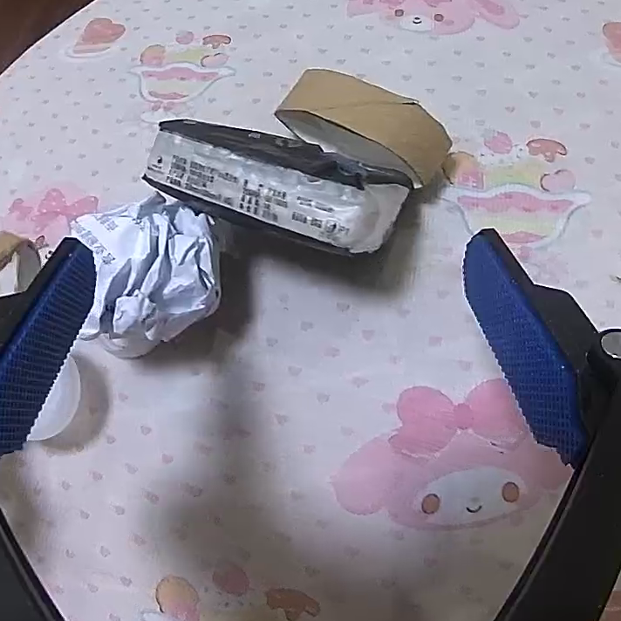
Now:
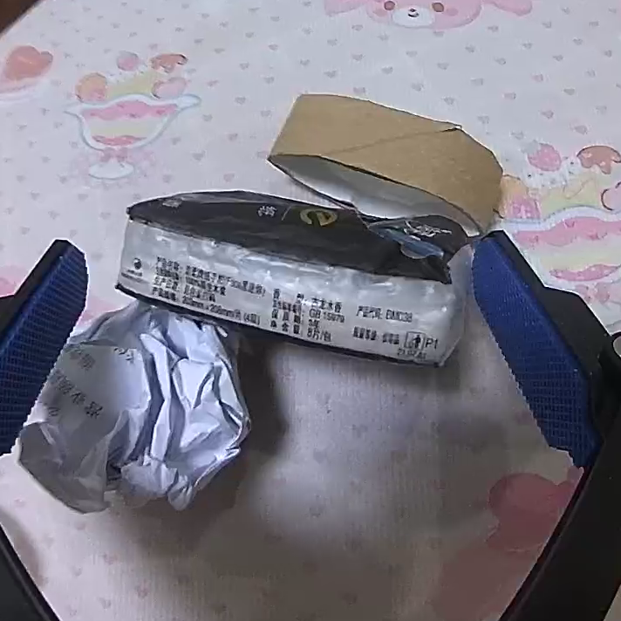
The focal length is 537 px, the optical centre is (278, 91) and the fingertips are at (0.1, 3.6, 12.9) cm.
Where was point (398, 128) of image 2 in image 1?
[368, 97]
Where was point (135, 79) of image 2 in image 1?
[188, 52]
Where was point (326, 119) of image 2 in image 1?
[319, 86]
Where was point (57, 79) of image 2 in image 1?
[125, 46]
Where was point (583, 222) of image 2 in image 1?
[520, 197]
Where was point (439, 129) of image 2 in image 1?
[400, 101]
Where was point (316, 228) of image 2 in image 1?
[283, 147]
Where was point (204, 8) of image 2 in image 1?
[252, 2]
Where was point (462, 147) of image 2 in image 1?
[416, 117]
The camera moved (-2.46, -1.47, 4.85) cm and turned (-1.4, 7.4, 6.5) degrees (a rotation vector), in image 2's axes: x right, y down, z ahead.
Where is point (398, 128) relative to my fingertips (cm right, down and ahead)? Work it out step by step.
Match in image 1: (368, 97)
Lens distortion: small
Without the rotation = (368, 97) rotated by (1.4, -7.4, -6.5) degrees = (297, 78)
Disparity in x = 297 - 398 = -101 px
Pixels from centre = 297 - 278 = 19 px
Depth = (focal length × move right - pixels from centre × move ahead) / disparity = (537 × (-2.46) - 19 × 4.85) / (-101) = (-1321.02 - 92.15) / (-101) = -1413.17 / (-101) = 14.0 cm
Right of the camera = (x - centre x) × depth / focal length = (398 - 278) × 14.0 / 537 = 3.1 cm
Down from the camera = (y - centre y) × depth / focal length = (128 - 91) × 14.0 / 537 = 1.0 cm
From the fingertips = (right, down, depth) - fingertips = (3.1, 1.0, 14.0) - (0.1, 3.6, 12.9) = (3.0, -2.6, 1.1) cm
Between the fingers? no
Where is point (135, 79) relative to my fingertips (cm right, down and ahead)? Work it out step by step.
Match in image 1: (188, 52)
Lens distortion: small
Without the rotation = (188, 52) rotated by (1.4, -7.4, -6.5) degrees = (110, 52)
Disparity in y = 52 - 79 = -27 px
Pixels from centre = 52 - 91 = -39 px
Depth = (focal length × move down - pixels from centre × move ahead) / disparity = (537 × (-1.47) - (-39) × 4.85) / (-27) = (-789.39 - (-189.15)) / (-27) = -600.24 / (-27) = 22.2 cm
Right of the camera = (x - centre x) × depth / focal length = (135 - 278) × 22.2 / 537 = -5.9 cm
Down from the camera = (y - centre y) × depth / focal length = (79 - 91) × 22.2 / 537 = -0.5 cm
From the fingertips = (right, down, depth) - fingertips = (-5.9, -0.5, 22.2) - (0.1, 3.6, 12.9) = (-6.0, -4.1, 9.3) cm
Between the fingers? no
